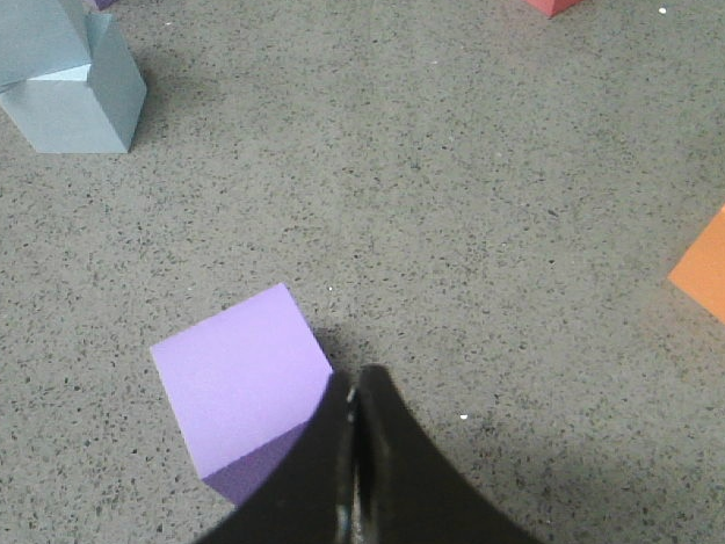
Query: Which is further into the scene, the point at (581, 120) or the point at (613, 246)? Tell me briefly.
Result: The point at (581, 120) is the farther one.
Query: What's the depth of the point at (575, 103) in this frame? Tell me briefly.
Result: Estimated at 0.377 m.
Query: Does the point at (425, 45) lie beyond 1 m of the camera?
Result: no
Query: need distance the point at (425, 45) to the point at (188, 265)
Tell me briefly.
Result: I get 0.233 m.
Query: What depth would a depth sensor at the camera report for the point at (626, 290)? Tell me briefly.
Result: Maybe 0.307 m.
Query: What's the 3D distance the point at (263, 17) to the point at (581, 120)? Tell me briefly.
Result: The distance is about 0.247 m.
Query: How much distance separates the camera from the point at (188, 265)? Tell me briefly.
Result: I'd estimate 0.324 m.
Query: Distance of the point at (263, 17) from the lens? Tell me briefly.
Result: It's about 0.436 m away.
